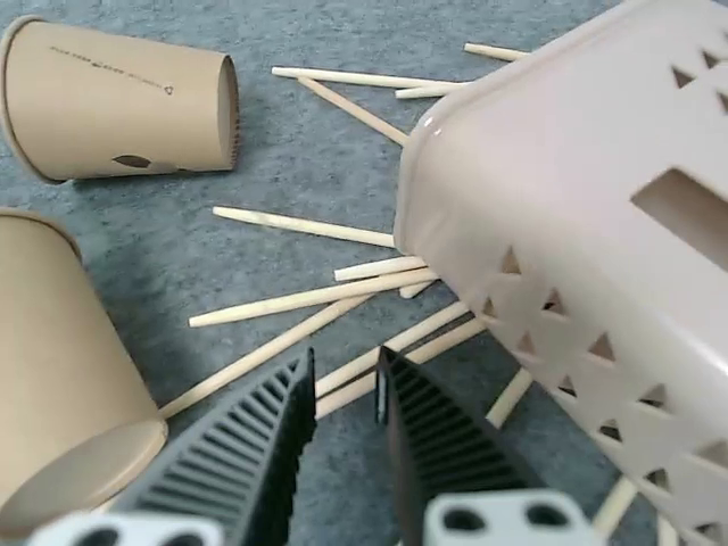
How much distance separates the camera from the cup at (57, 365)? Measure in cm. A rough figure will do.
around 15 centimeters
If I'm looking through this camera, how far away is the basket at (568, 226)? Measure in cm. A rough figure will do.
around 13 centimeters
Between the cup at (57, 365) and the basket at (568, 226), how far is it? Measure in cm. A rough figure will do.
around 14 centimeters
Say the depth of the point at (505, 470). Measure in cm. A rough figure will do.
around 9 centimeters
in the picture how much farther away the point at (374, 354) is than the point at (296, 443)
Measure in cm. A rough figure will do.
around 8 centimeters
